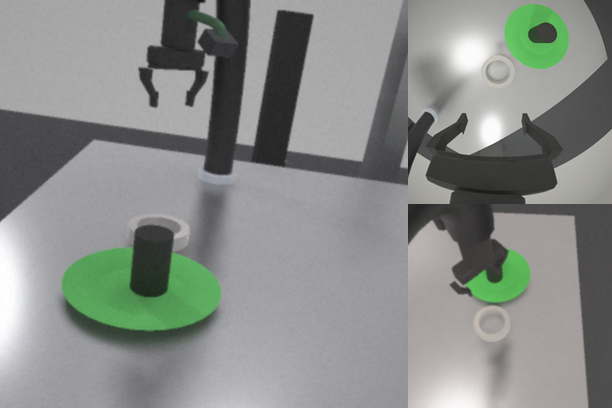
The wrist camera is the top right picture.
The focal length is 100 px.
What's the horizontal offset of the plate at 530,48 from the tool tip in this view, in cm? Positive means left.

-9.9

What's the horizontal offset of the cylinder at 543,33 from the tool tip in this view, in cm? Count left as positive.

-10.5

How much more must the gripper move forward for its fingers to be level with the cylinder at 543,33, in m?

0.145

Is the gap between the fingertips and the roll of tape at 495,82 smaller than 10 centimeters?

No.

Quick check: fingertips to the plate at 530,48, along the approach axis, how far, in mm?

228

